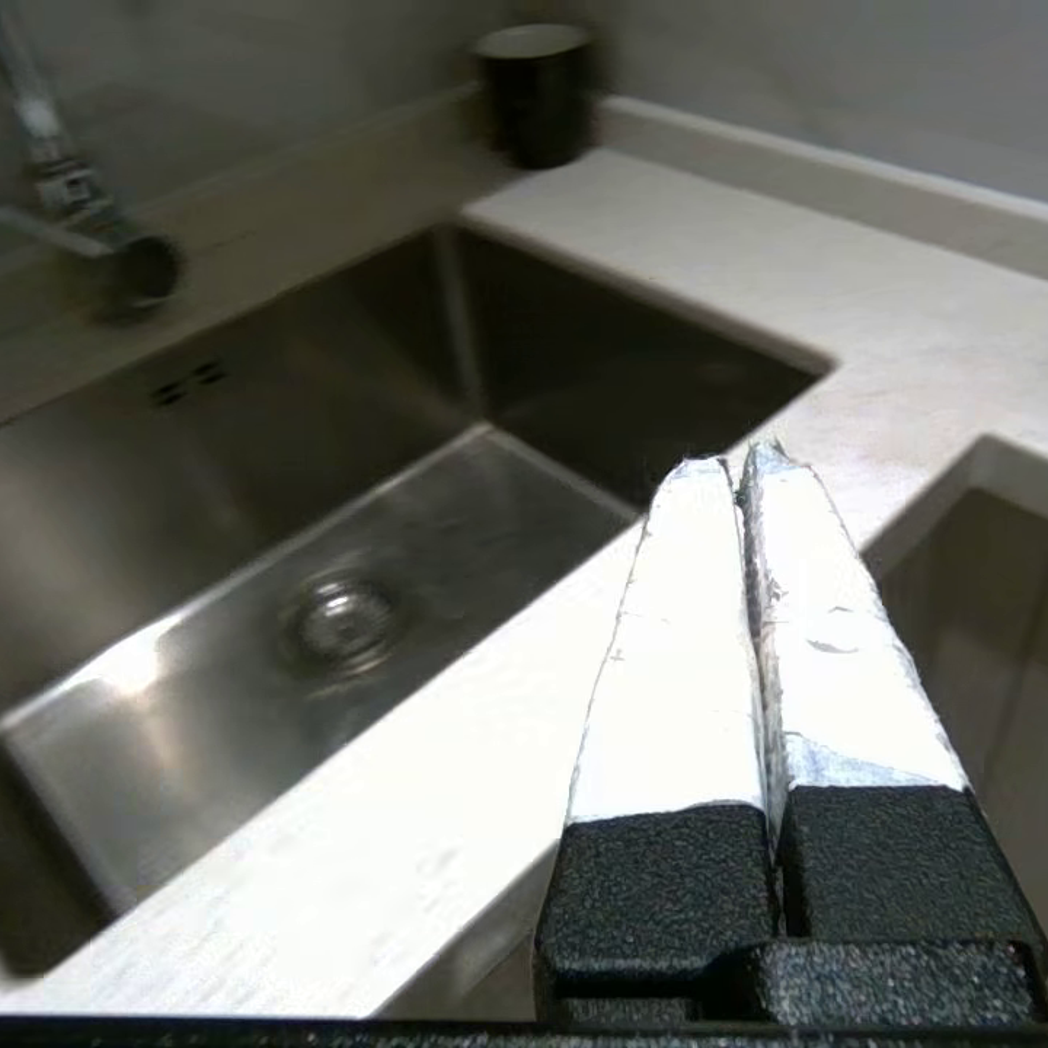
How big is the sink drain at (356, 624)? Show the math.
Physical size: about 8.5 cm
Edges: (287, 624), (396, 624)
Apparent size = 396 - 287 = 109 px
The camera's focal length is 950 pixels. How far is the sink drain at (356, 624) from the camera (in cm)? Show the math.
Distance from the camera = focal length * physical size / apparent size = 950 * 8.5 / 109 = 74.1 cm
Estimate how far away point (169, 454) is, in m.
0.684
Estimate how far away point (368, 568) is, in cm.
77.2
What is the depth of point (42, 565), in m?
0.643
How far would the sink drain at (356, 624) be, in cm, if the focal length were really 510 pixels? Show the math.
Distance from the camera = focal length * physical size / apparent size = 510 * 8.5 / 109 = 39.8 cm
